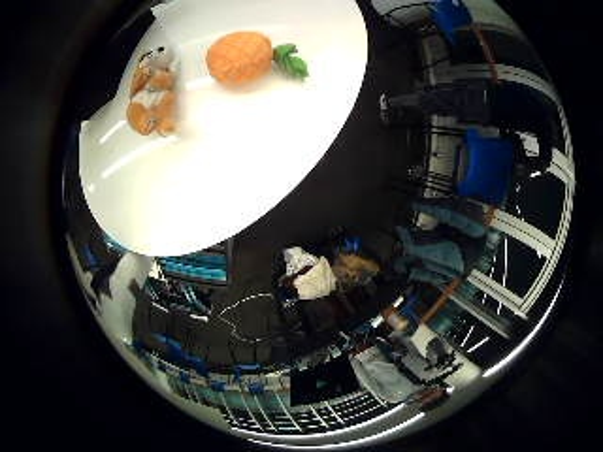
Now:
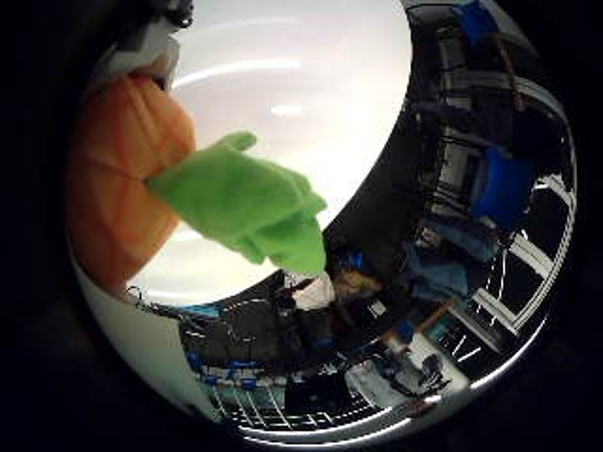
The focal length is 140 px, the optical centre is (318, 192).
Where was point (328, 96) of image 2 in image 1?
[308, 91]
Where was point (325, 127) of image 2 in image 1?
[307, 107]
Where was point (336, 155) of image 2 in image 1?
[314, 122]
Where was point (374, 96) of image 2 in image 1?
[336, 89]
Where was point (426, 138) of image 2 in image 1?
[410, 130]
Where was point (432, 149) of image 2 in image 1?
[418, 141]
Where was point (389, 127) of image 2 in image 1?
[348, 106]
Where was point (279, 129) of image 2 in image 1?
[283, 108]
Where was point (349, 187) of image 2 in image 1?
[325, 142]
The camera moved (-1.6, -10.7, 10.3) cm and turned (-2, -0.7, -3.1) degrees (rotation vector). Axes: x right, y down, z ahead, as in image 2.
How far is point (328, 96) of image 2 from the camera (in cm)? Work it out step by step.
In image 1: (308, 91)
Lens distortion: too large to triangulate
Depth by eye ≈ 13.0 cm
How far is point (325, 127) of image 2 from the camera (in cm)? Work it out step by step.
In image 1: (307, 107)
Lens distortion: too large to triangulate
Depth by eye ≈ 14.0 cm
